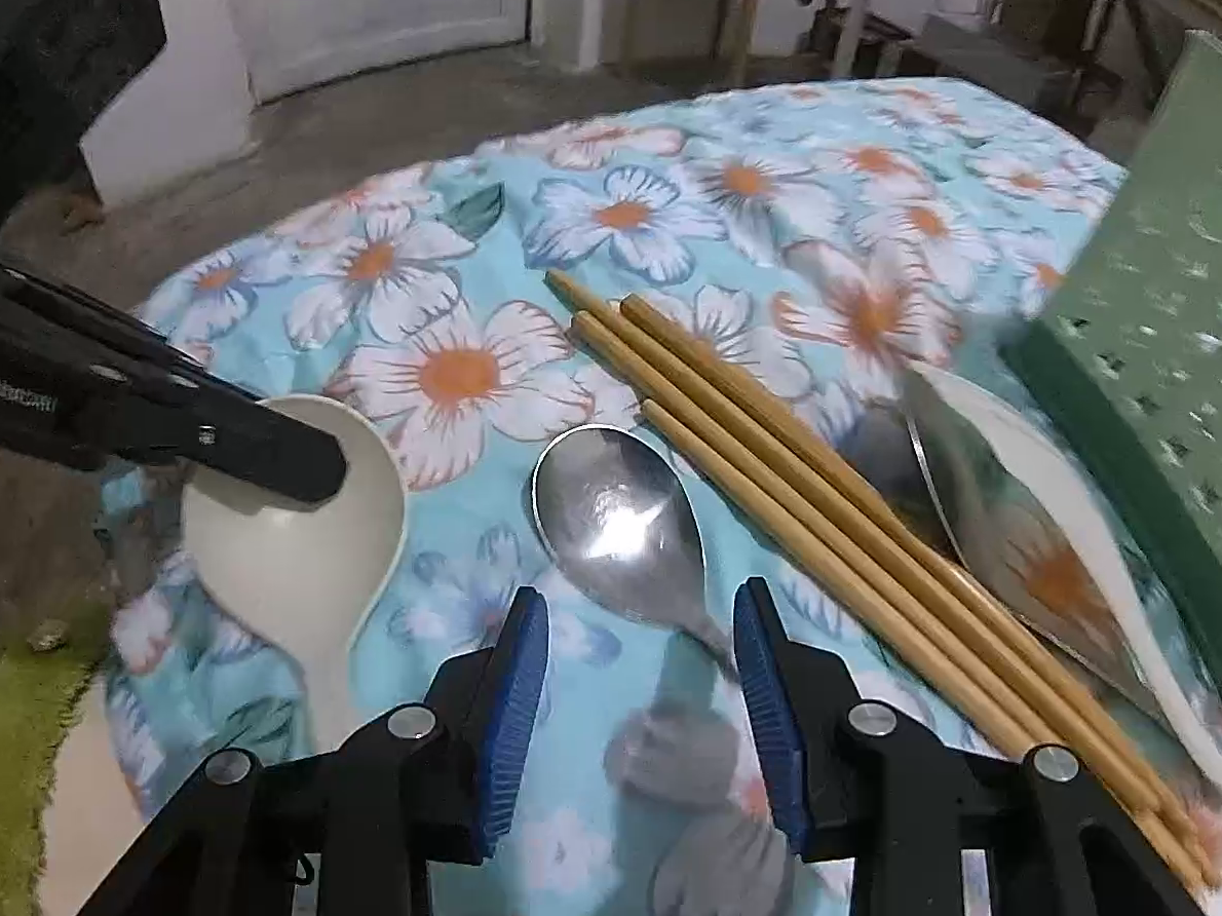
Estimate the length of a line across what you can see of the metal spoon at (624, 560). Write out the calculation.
Actual span ≈ 3.3 cm
Edge pixels: (569, 579), (699, 536)
Span in pixels = √((699 − 569)² + (579 − 536)²) = 137 px
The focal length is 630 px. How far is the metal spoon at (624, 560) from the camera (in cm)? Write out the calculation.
Depth = focal length × actual span / span in pixels = 630 × 3.3 / 137 = 15.2 cm
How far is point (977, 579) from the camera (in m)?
0.14
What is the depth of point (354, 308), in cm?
18.4
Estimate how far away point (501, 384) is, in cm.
17.1
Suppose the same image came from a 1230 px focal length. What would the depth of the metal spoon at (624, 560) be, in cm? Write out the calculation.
Depth = focal length × actual span / span in pixels = 1230 × 3.3 / 137 = 29.6 cm
